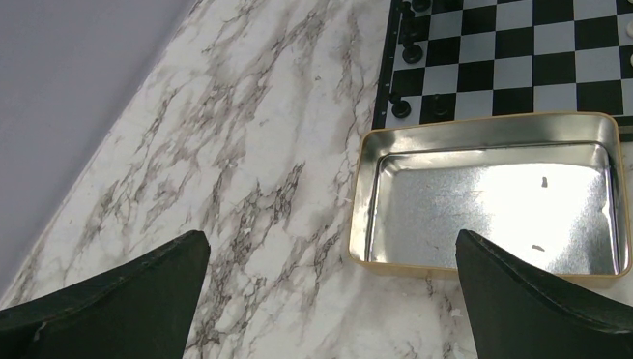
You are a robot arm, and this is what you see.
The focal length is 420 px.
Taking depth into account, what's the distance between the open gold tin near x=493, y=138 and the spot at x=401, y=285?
About 143 mm apart.
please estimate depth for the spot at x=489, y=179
Its depth is about 339 mm.
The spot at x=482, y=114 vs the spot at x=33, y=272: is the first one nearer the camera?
yes
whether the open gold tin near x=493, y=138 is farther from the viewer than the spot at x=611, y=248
yes
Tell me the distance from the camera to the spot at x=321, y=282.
378 mm, roughly.
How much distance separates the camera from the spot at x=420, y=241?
I'd say 346 mm.
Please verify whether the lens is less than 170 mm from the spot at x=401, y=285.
no
